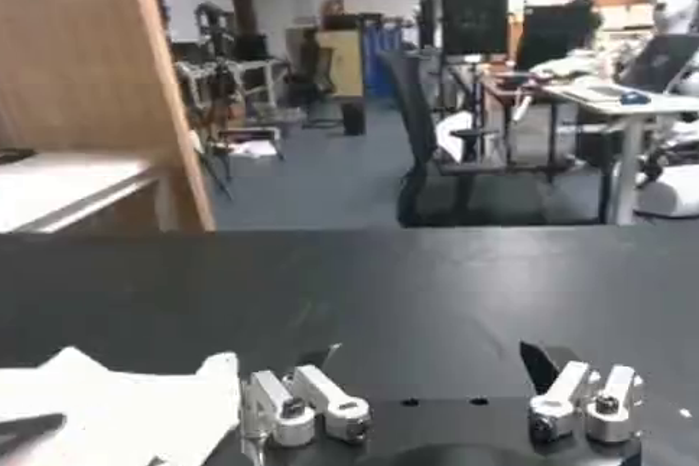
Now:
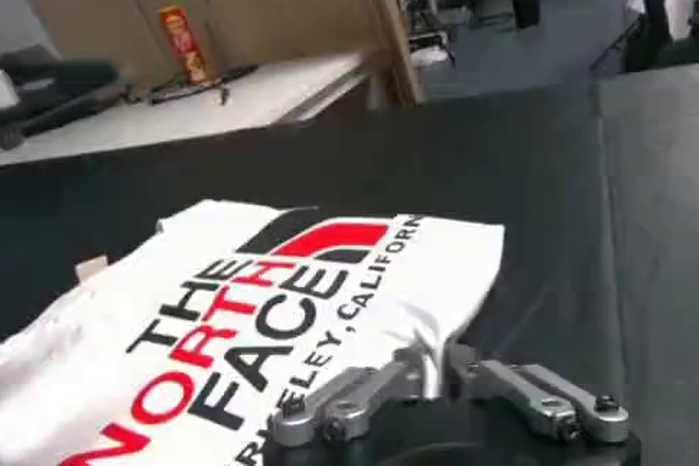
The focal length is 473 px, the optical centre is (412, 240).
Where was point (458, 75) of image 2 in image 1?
[283, 171]
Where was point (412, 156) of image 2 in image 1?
[124, 288]
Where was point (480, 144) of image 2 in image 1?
[183, 283]
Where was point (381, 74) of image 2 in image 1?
[173, 179]
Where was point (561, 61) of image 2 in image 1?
[376, 171]
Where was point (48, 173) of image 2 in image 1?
out of view
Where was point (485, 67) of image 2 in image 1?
[310, 167]
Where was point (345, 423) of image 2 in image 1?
moved
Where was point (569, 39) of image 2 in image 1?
[387, 152]
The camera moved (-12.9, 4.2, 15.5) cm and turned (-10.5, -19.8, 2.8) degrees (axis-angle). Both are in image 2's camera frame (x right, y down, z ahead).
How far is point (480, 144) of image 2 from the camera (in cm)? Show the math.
In image 1: (183, 283)
Lens distortion: small
With the camera's turn undone = (183, 283) rotated by (10.5, 19.8, -2.8) degrees = (363, 202)
Parallax in x = 363 - 480 = -117 px
Pixels from centre = 363 - 412 = -49 px
Depth = (focal length * move right - pixels from centre * move ahead) / parallax = (473 * (-12.9) - (-49) * 15.5) / (-117) = (-6101.7 - (-759.5)) / (-117) = -5342.2 / (-117) = 45.7 cm
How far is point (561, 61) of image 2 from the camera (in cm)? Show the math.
In image 1: (376, 171)
Lens distortion: small
With the camera's turn undone = (376, 171) rotated by (10.5, 19.8, -2.8) degrees = (539, 72)
Parallax in x = 539 - 561 = -22 px
Pixels from centre = 539 - 412 = 127 px
Depth = (focal length * move right - pixels from centre * move ahead) / parallax = (473 * (-12.9) - 127 * 15.5) / (-22) = (-6101.7 - 1968.5) / (-22) = -8070.2 / (-22) = 366.8 cm
